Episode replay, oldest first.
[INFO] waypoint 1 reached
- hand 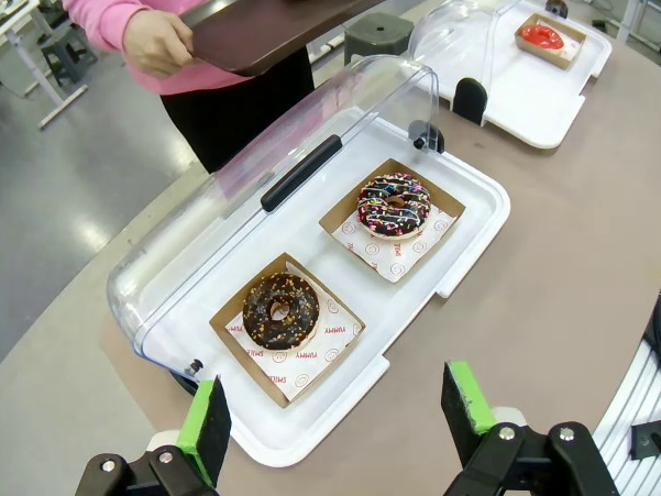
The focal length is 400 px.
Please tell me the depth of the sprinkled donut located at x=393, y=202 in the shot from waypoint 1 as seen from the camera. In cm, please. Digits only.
49.4
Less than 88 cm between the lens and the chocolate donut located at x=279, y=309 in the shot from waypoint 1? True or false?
true
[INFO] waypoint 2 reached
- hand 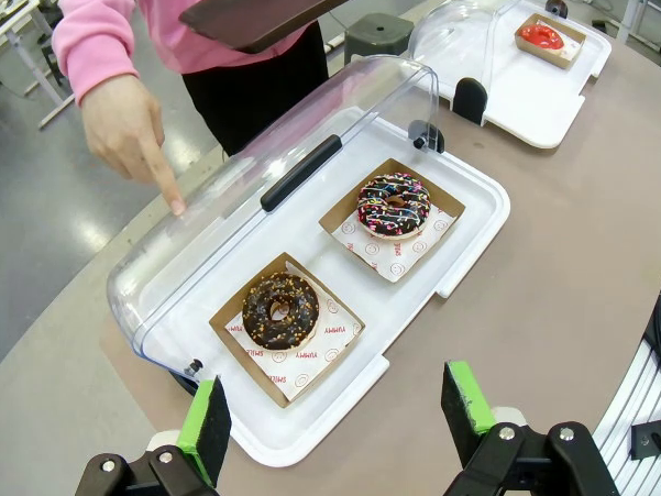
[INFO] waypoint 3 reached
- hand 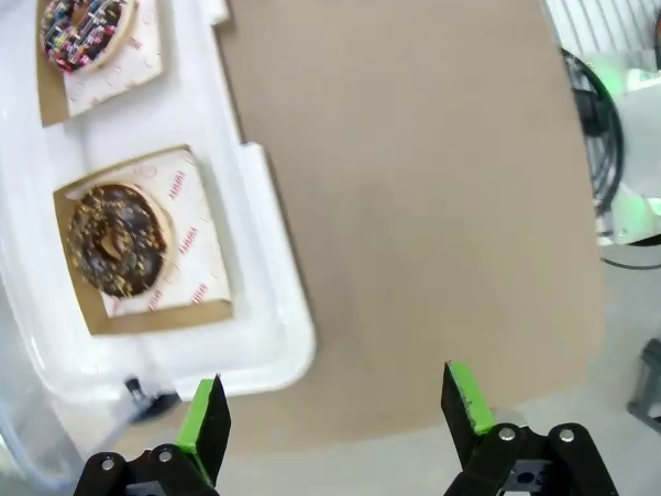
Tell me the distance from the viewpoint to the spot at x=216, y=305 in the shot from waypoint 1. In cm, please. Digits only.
49.1
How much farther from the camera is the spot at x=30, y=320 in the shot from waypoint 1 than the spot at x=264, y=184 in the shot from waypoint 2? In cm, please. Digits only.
121.8
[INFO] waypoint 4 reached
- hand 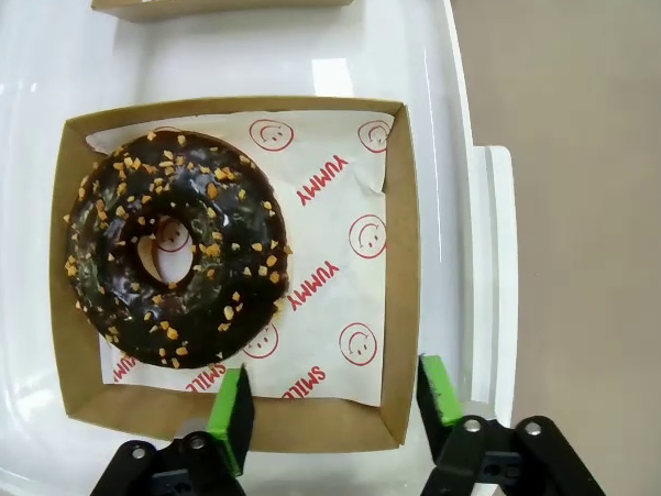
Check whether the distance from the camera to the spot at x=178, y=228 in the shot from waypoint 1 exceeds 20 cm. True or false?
true
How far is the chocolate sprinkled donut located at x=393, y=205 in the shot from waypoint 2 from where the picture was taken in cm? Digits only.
49.4
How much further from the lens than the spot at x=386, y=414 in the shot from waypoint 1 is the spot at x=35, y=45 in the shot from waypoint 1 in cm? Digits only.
269.1
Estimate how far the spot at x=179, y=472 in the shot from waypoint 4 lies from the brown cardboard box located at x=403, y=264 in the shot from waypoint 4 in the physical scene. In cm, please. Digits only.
10.5
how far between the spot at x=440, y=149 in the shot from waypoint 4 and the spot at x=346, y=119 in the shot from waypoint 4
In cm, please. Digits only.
4.1
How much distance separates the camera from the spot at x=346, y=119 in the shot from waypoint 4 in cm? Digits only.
15.0
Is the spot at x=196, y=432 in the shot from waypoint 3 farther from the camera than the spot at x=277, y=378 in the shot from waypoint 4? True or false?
false
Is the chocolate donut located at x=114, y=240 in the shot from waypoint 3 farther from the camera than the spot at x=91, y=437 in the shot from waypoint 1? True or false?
false
